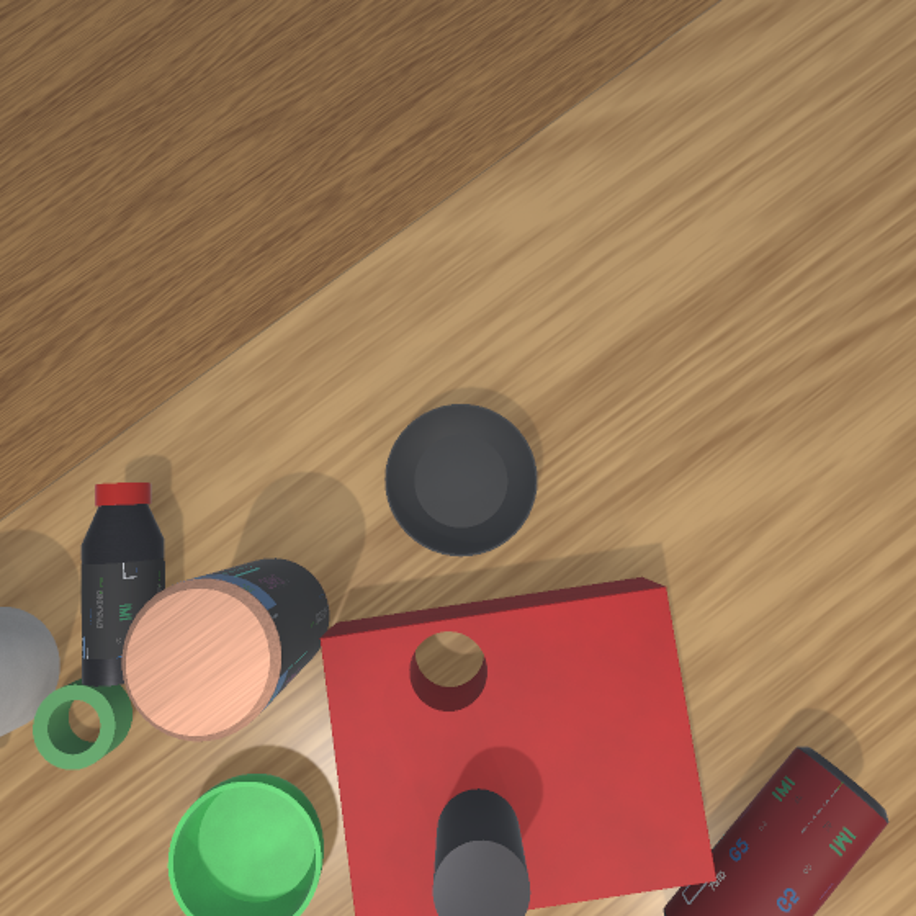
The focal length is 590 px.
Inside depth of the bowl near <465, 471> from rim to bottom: 22 mm
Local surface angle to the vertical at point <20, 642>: 0°
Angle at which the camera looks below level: 86°
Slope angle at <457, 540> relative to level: 51°
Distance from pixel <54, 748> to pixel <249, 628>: 195 mm
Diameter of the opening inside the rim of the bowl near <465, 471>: 90 mm
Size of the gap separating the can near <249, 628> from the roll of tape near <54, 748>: 68 mm
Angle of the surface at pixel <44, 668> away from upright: 0°
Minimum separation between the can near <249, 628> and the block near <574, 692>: 4 mm
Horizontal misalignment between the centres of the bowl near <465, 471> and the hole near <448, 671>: 109 mm
